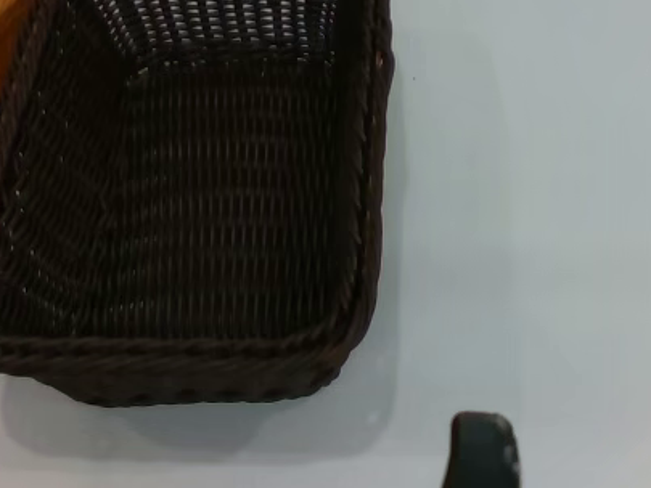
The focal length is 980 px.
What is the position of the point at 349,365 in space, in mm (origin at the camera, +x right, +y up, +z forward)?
(13, -64, 519)

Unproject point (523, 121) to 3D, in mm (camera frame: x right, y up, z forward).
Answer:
(124, 77, 605)

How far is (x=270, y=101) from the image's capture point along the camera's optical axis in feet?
2.051

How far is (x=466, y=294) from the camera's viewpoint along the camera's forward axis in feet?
1.766

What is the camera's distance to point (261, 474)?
1.606 ft

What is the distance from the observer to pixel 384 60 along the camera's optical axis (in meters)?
0.527

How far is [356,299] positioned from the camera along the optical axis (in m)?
0.430

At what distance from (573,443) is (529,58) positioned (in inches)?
10.51

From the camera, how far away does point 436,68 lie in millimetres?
634

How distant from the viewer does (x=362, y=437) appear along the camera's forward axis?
49.6 centimetres

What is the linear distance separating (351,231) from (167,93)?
0.232m

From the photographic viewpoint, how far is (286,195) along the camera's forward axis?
1.916 ft

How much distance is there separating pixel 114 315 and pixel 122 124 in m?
0.138

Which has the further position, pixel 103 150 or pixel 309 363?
pixel 103 150

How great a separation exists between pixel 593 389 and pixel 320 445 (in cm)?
14.4

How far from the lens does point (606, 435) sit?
0.489 meters

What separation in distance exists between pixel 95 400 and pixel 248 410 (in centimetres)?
7.6

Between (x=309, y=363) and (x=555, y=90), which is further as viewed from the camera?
(x=555, y=90)

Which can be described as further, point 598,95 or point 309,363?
point 598,95

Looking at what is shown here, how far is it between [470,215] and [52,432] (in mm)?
255

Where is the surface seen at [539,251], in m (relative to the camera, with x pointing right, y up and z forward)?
(0.122, -0.004, 0.551)
